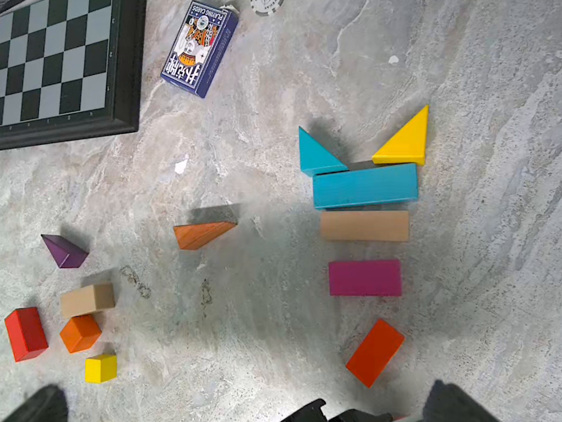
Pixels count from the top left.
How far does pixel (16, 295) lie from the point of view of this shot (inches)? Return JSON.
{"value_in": 19.1}

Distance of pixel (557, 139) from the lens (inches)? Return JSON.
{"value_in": 12.3}

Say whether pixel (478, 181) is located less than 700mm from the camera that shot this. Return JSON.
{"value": true}

